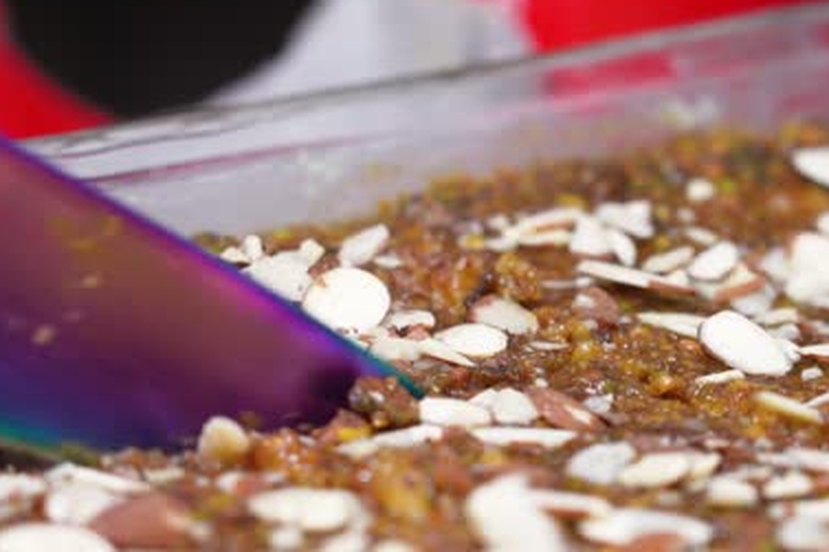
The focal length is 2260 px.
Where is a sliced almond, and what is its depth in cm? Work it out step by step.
Position in the image: (306, 509)
Edges: (247, 506), (359, 511)
Size in pixels = √((359 - 247)² + (511 - 506)²) = 112 px
Physical size ≈ 1.7 cm
Depth = focal length × physical size / size in pixels = 2260 × 1.7 / 112 = 34.3 cm
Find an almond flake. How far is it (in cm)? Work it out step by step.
Position in the image: (627, 276)
Edges: (579, 265), (687, 289)
Size in pixels = √((687 - 579)² + (289 - 265)²) = 111 px
Physical size ≈ 2.0 cm
Depth = focal length × physical size / size in pixels = 2260 × 2.0 / 111 = 40.7 cm
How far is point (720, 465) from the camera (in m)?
0.35
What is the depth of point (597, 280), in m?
0.42
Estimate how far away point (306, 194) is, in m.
0.45
